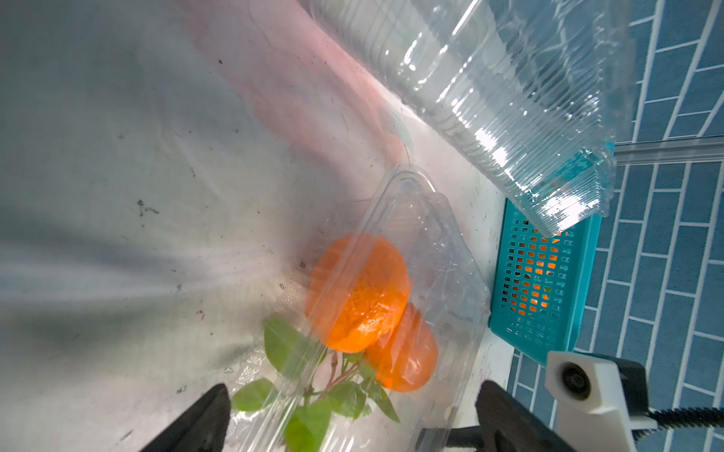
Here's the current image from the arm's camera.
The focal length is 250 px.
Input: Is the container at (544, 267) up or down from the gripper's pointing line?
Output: You'd move down.
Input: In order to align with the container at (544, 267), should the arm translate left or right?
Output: Looks like right.
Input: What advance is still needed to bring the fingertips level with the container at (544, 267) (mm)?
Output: It's 244mm.
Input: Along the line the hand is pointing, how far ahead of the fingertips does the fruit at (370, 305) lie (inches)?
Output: Approximately 1.7in.
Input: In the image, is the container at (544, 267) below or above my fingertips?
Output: The container at (544, 267) appears above the fingertips in the image.
